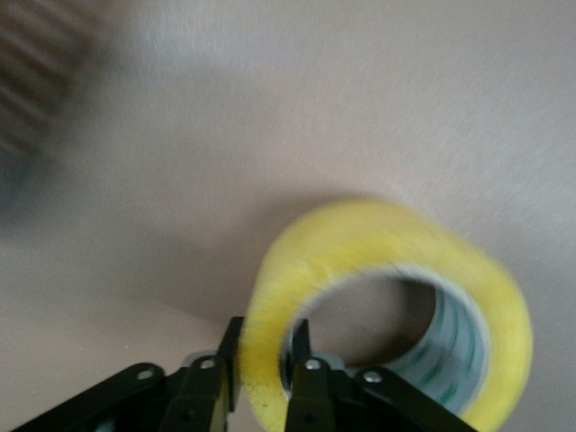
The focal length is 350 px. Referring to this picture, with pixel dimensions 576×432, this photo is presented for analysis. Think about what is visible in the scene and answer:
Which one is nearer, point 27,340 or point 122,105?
point 122,105

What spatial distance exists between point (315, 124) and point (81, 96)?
0.341ft

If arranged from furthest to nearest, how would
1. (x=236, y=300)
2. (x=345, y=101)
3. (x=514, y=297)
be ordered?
(x=236, y=300), (x=345, y=101), (x=514, y=297)

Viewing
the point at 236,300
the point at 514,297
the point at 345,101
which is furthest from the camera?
the point at 236,300

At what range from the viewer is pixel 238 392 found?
141mm

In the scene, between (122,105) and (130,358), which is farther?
(130,358)

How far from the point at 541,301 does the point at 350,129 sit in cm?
12.6

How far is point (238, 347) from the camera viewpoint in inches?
5.32

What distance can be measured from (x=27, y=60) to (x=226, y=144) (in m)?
0.090

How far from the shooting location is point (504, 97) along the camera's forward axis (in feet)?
0.486

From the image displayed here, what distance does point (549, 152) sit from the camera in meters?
0.153

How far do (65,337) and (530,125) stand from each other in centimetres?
24.8

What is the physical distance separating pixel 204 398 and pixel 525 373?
0.403 ft

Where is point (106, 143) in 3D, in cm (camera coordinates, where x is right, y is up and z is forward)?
(-8.4, 3.5, 15.8)

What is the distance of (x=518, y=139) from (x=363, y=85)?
0.073 meters

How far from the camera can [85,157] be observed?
16.0 cm

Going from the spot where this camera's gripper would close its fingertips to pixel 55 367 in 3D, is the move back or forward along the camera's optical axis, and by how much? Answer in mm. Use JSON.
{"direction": "forward", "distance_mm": 23}

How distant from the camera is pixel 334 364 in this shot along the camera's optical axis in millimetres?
125

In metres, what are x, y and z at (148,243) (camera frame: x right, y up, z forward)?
(-0.069, -0.011, 0.169)

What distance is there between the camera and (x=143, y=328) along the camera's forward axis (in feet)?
0.591

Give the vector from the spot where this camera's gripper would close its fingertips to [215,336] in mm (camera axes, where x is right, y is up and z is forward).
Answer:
(-28, 2, 16)

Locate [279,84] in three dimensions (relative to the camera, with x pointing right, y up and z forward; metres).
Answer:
(-0.005, 0.058, 0.150)

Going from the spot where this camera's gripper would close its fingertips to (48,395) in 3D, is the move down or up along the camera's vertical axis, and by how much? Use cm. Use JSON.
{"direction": "down", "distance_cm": 3.5}

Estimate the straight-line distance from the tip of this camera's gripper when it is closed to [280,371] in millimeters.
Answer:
33

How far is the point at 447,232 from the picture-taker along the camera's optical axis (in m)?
0.159

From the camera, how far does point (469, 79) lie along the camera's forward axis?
0.147m

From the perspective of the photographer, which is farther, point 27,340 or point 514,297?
point 27,340
